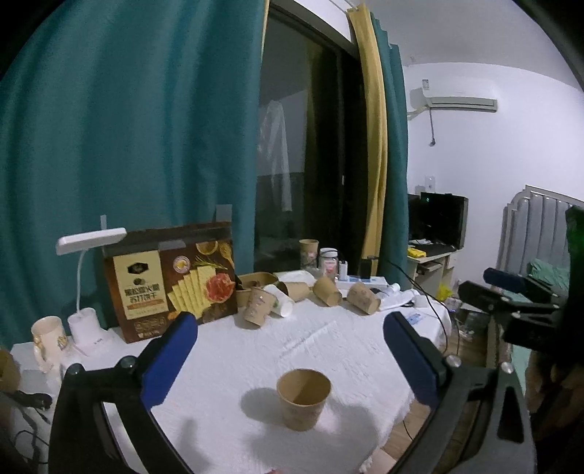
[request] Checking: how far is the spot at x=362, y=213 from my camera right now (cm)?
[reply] approximately 124.2 cm
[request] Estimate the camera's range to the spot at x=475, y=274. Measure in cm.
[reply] approximately 157.0 cm
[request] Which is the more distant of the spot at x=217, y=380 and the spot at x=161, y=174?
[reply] the spot at x=161, y=174
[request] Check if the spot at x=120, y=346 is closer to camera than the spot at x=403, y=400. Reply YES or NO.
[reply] NO
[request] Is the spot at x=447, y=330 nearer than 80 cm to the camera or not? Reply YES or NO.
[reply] YES
